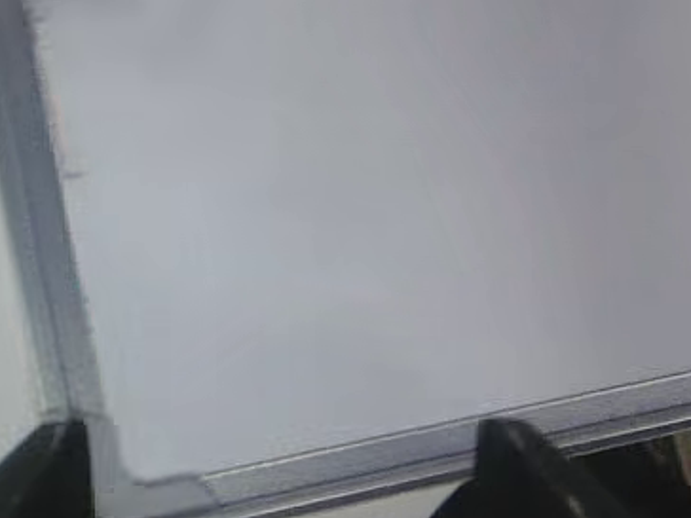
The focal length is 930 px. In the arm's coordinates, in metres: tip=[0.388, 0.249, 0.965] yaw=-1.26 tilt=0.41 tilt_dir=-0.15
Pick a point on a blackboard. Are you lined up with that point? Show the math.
Blackboard: pixel (418, 198)
Going straight down, the gripper lands at: (174, 349)
Offset right in the image ≈ 0.074 m
Offset up in the image ≈ 0.045 m
Image right, in the arm's axes = (cos(yaw), sin(yaw)) = (cos(-1.26), sin(-1.26)) = (0.306, -0.952)
Image up, in the arm's axes = (-sin(yaw), cos(yaw)) = (0.952, 0.306)
Move = offset right × image right + offset up × image up = 0.074 × (0.306, -0.952) + 0.045 × (0.952, 0.306) = (0.065, -0.057) m
Target = tip + move = (0.388, 0.249) + (0.065, -0.057) = (0.453, 0.192) m
Length of the move = √(0.065² + (-0.057)²) = 0.086 m
Lined up (within 0.02 m)? 0.086 ≥ 0.02, so no
